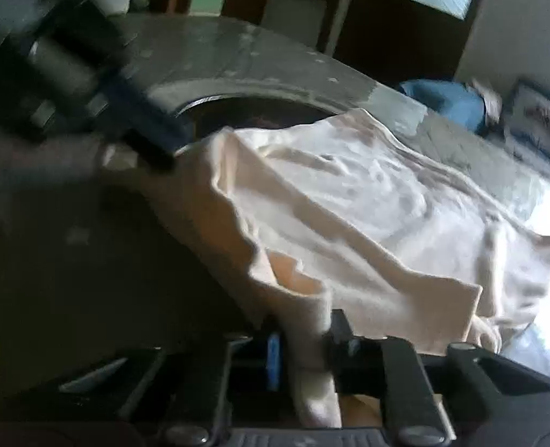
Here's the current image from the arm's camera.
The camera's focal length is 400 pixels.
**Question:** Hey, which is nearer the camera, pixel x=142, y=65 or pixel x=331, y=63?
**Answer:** Pixel x=142, y=65 is closer to the camera.

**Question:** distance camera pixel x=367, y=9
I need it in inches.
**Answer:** It's roughly 94.5 in from the lens.

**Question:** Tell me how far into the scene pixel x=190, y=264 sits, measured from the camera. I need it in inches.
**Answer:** Its depth is about 8.5 in.

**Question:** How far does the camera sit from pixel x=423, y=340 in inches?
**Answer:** Roughly 7.0 in from the viewpoint.

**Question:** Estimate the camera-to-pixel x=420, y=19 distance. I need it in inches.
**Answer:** Roughly 86.5 in.

